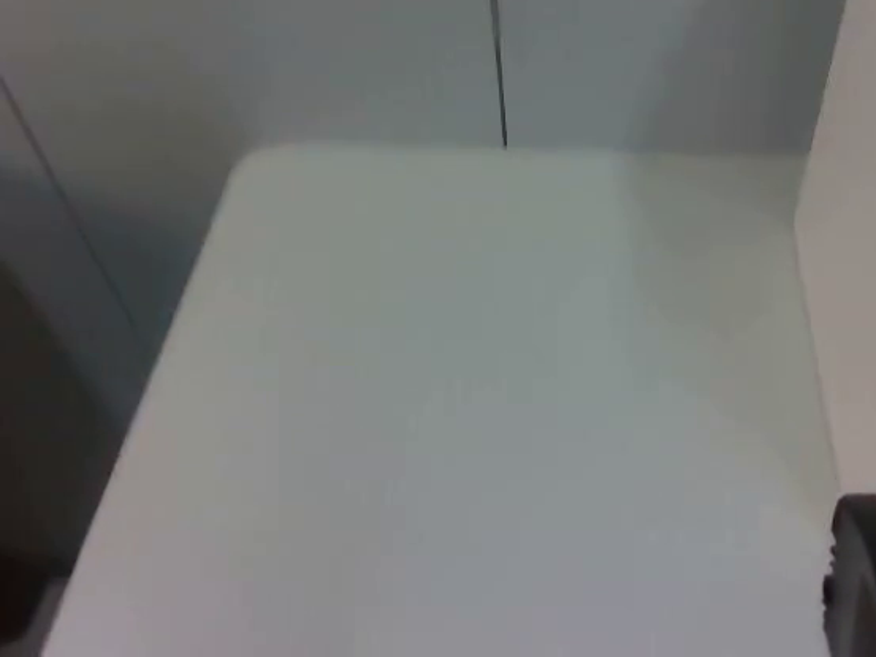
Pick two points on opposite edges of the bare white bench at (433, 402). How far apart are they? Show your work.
Physical size ≈ 42.7 cm
Endpoints: (143, 402), (821, 402)
Size in the image = 821 - 143 = 678 px
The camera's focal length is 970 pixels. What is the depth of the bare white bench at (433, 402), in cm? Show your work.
Depth = focal length · physical size / size in the image = 970 · 42.7 / 678 = 61.1 cm
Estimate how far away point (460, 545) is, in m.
0.55
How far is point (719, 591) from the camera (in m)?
0.53
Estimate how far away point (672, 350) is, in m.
0.63
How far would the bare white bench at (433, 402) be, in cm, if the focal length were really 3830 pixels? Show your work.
Depth = focal length · physical size / size in the image = 3830 · 42.7 / 678 = 241.2 cm
